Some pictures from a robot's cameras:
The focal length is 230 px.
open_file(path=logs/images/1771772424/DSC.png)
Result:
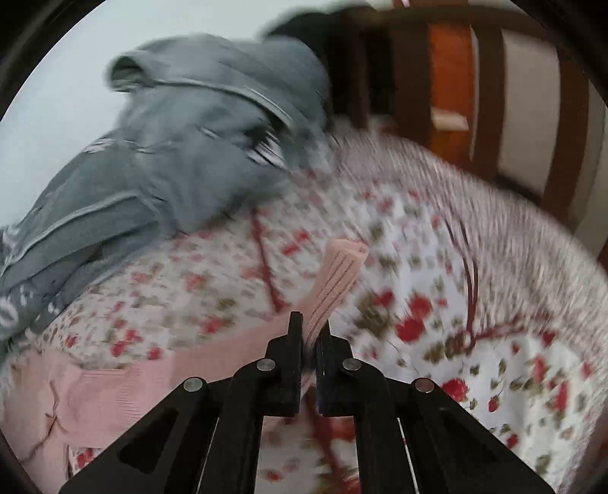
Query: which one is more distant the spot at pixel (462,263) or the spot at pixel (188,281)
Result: The spot at pixel (188,281)
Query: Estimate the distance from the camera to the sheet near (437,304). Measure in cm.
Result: 16.1cm
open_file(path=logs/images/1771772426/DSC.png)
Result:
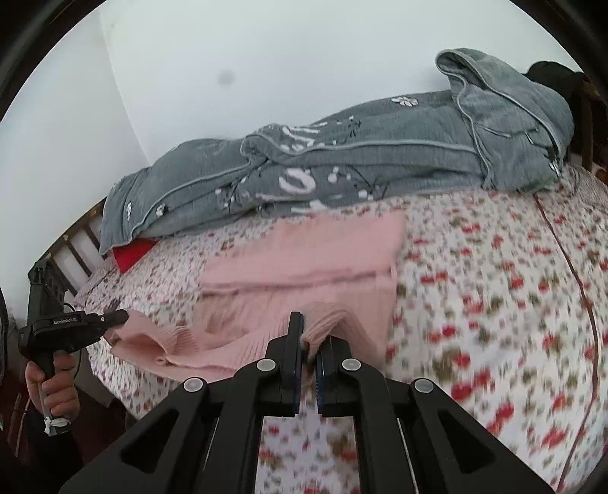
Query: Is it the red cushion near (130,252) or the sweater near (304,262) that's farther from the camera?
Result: The red cushion
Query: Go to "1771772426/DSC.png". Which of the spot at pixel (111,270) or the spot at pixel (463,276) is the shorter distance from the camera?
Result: The spot at pixel (463,276)
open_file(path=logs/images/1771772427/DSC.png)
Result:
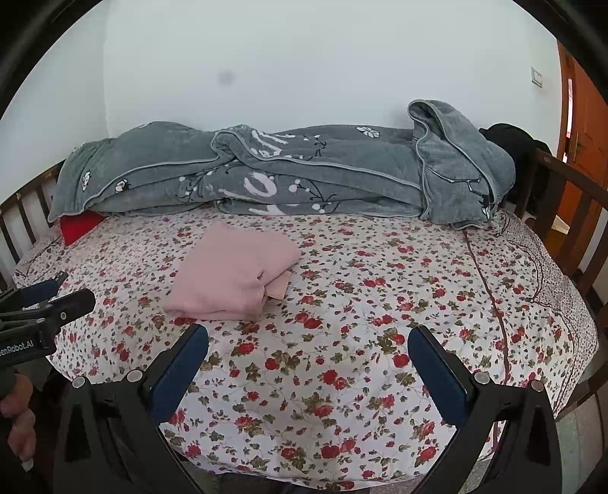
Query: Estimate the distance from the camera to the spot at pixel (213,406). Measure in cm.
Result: 24.6cm
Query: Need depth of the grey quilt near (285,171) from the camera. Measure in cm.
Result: 61.6cm
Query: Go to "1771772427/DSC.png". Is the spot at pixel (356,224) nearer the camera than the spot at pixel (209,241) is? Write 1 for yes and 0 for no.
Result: 0
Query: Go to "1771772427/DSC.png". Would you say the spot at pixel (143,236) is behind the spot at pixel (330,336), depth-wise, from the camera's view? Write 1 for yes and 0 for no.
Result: 1
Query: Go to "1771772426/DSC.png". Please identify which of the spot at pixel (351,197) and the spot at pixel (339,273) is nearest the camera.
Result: The spot at pixel (339,273)
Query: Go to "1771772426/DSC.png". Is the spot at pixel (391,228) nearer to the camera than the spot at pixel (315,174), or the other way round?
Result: The spot at pixel (391,228)
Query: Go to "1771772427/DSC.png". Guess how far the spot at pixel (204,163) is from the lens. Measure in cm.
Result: 63.1cm
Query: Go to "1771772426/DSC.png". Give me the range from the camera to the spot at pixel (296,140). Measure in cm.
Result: 65.4cm
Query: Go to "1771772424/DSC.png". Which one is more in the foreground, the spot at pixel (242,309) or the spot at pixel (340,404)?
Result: The spot at pixel (340,404)
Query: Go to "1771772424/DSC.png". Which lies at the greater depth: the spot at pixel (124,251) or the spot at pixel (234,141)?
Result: The spot at pixel (124,251)
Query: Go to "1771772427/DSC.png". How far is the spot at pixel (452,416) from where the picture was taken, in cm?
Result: 6.0cm
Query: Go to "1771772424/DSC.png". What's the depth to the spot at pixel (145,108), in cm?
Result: 21.7cm
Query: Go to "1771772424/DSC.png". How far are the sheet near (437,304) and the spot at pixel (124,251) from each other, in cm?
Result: 40.9cm
